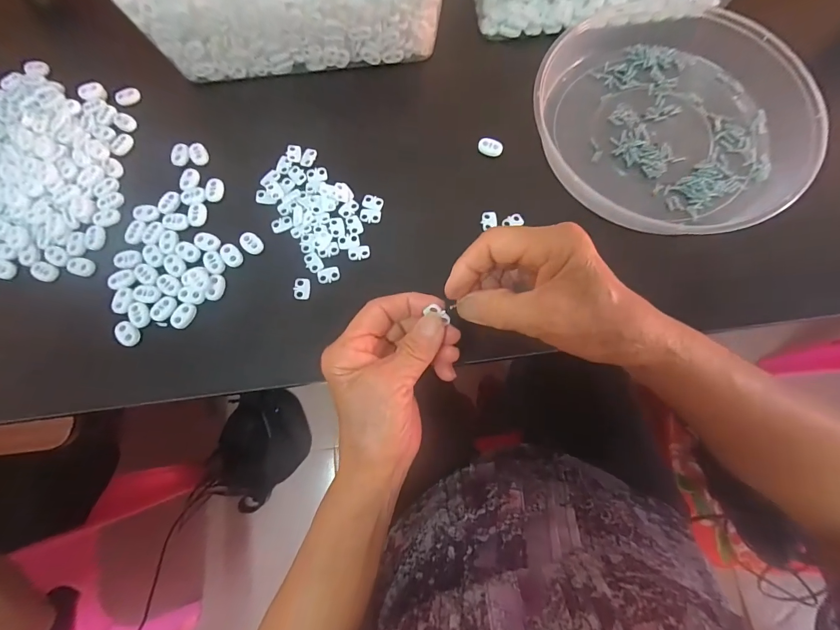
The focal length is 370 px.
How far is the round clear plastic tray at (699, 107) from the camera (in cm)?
33.8
